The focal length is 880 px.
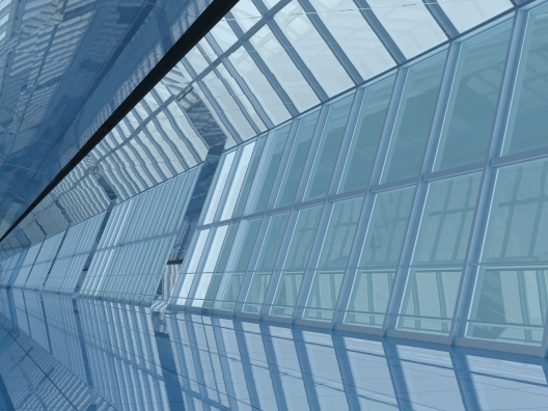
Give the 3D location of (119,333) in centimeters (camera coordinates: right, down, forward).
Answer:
(-218, 172, 1391)

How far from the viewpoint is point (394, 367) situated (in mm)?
8493

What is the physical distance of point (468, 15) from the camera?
1229 centimetres

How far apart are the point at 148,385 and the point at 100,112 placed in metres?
10.3

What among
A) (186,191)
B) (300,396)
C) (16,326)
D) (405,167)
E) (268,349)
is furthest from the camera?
(186,191)

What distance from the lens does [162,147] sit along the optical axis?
23.7 m

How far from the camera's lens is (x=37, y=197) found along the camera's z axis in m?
35.8

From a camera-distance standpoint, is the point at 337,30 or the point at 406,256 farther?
the point at 406,256

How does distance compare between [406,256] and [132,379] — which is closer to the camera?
[132,379]

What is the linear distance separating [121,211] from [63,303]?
1026cm

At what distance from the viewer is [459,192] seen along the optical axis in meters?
38.0

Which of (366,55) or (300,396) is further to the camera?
(366,55)

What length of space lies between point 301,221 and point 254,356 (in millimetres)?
27077

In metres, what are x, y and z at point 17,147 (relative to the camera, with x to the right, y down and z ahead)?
(-6.46, -1.50, 23.21)

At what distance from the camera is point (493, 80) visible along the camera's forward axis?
4140cm

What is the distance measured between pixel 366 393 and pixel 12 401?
7.47 ft

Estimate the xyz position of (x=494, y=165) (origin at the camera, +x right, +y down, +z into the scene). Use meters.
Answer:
(2.92, -0.50, 11.85)

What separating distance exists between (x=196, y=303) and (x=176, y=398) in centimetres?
1716

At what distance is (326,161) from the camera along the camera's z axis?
37.9m

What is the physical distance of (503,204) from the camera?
39.3m

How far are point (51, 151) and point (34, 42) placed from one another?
10055 millimetres

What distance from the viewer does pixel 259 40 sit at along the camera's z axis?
1180 centimetres

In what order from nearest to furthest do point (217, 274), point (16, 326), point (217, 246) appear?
point (16, 326)
point (217, 246)
point (217, 274)
